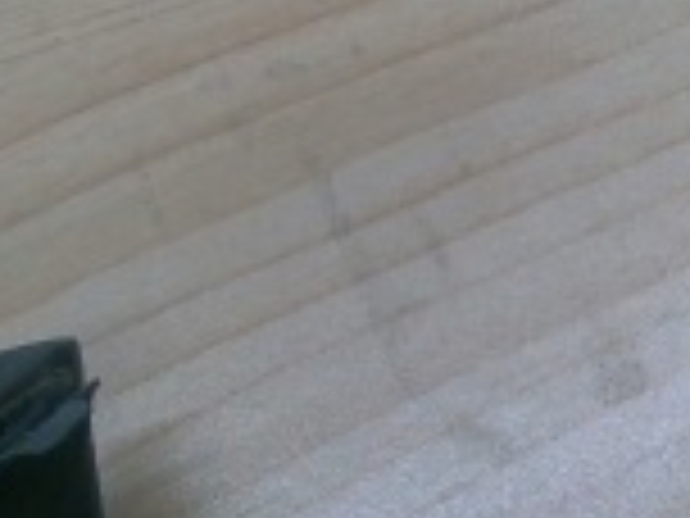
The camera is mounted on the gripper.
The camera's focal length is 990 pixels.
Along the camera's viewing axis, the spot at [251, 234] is 11.7 centimeters out.
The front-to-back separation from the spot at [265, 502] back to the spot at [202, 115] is 2.5 centimeters.
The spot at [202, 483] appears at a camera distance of 10.3 centimeters.
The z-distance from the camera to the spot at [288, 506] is 10.1 centimeters.
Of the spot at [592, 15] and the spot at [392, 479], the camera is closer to the spot at [392, 479].
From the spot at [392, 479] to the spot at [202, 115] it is 5.2 centimeters.
